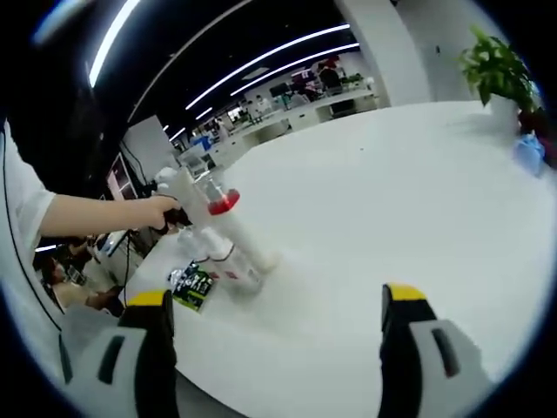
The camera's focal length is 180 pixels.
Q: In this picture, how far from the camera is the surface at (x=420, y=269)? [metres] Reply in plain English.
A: The range from the camera to the surface at (x=420, y=269) is 0.153 m.
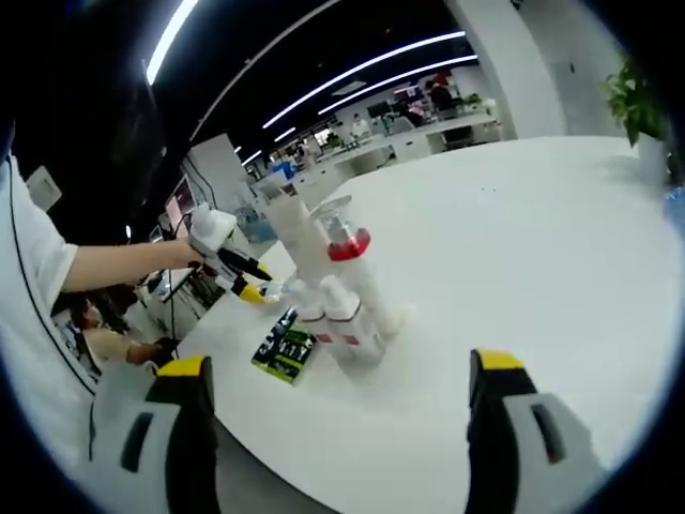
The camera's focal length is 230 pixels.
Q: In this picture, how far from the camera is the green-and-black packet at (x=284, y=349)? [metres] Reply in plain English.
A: The range from the camera to the green-and-black packet at (x=284, y=349) is 0.306 m.
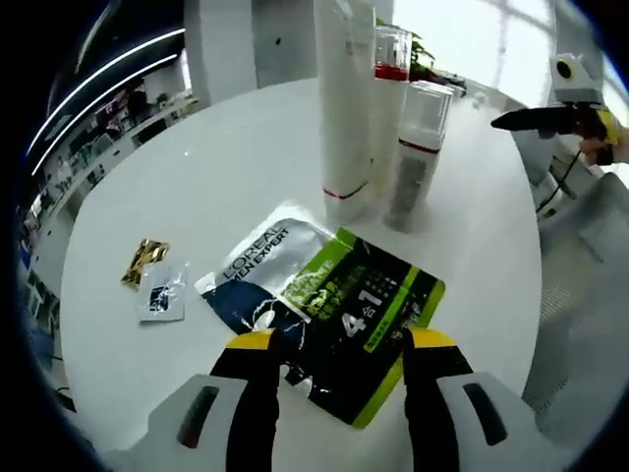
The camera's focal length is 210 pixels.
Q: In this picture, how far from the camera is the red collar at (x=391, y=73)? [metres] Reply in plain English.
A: The range from the camera to the red collar at (x=391, y=73) is 0.115 m.
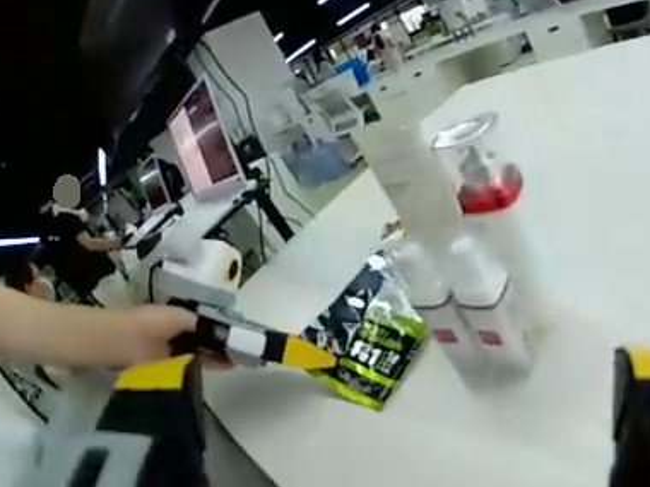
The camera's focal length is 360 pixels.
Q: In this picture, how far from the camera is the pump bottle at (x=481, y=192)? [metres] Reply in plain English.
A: The range from the camera to the pump bottle at (x=481, y=192) is 0.192 m.
